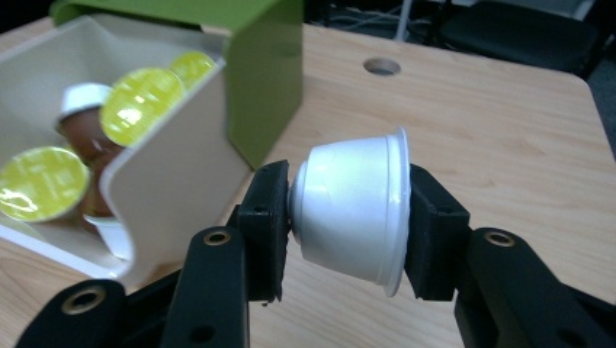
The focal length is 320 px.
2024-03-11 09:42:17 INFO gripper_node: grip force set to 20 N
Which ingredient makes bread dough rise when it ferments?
Yeast
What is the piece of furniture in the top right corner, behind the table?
A black chair
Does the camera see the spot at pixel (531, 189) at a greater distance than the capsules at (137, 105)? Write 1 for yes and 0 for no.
1
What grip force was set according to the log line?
The grip force was set to 20 N.
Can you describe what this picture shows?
A black gripper holds a small white capsule above a light wooden table, next to an open green and white box with more capsules inside.
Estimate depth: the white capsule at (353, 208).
around 8.4 cm
